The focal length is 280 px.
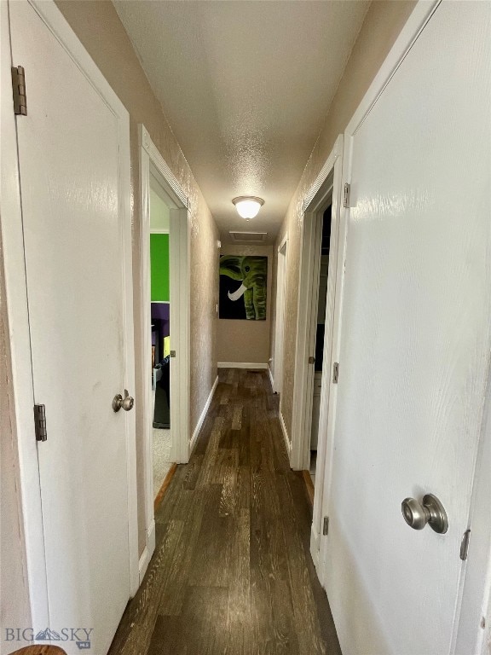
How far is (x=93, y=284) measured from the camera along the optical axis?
0.92 m

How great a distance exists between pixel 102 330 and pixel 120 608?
3.88 ft

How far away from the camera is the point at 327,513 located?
4.31 ft

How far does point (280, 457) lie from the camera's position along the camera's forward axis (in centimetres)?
248

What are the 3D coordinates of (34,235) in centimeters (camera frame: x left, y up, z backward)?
(51, 22, -67)

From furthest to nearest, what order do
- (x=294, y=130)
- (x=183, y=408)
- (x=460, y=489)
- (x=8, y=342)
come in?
(x=183, y=408) > (x=294, y=130) > (x=8, y=342) > (x=460, y=489)

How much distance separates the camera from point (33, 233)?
0.66 m

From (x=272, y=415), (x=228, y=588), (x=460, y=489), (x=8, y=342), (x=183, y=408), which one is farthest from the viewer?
(x=272, y=415)

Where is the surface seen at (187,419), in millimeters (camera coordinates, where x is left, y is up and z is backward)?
(489, -767, -2320)

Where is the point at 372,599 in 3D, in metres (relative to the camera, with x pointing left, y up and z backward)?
(-0.38, -0.82, -0.84)

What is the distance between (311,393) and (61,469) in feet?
5.80

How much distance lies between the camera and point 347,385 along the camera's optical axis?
112 centimetres

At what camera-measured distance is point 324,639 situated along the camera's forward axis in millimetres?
1153

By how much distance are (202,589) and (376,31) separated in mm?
2371

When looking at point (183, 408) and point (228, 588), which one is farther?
point (183, 408)

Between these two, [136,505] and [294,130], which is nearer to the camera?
[136,505]

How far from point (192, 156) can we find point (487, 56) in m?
1.91

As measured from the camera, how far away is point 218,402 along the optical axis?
12.3 ft

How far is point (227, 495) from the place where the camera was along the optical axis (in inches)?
78.2

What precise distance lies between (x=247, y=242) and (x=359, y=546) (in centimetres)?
462

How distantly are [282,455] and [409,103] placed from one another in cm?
250

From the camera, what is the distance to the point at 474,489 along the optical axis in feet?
1.59

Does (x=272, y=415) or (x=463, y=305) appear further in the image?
(x=272, y=415)
